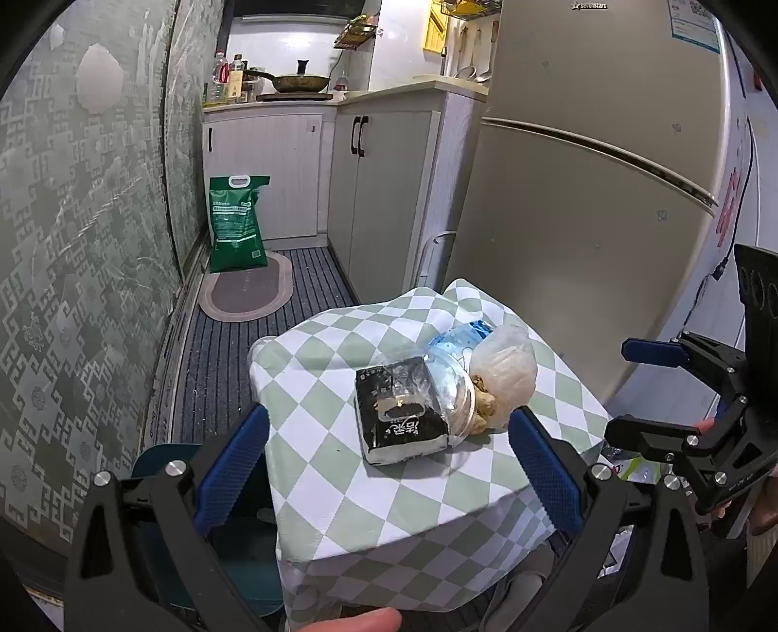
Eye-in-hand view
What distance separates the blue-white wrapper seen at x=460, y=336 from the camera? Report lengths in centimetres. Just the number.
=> 25.3
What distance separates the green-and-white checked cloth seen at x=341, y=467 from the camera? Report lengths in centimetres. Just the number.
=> 17.6
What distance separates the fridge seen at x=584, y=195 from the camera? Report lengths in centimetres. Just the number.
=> 27.9
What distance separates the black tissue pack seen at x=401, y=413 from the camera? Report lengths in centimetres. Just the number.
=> 17.7
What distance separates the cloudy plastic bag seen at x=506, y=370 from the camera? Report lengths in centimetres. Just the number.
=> 21.0
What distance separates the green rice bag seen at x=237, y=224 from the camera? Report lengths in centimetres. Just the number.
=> 111.8
